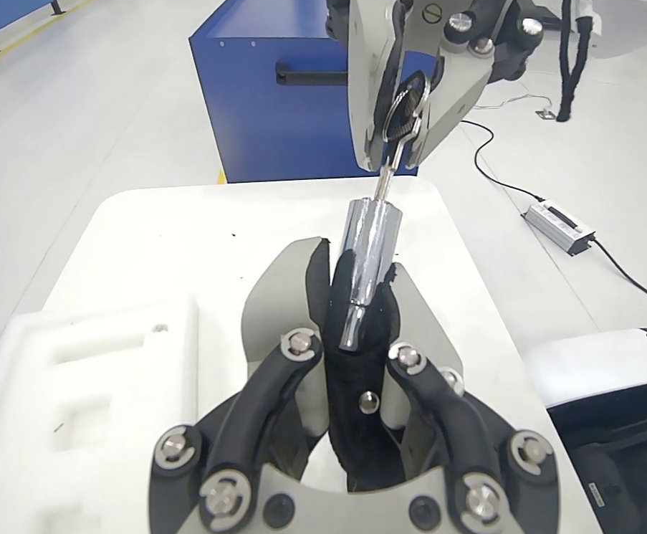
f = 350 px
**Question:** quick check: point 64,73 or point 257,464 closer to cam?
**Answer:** point 257,464

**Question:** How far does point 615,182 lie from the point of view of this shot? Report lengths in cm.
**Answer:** 165

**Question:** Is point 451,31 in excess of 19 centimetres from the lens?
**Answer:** No

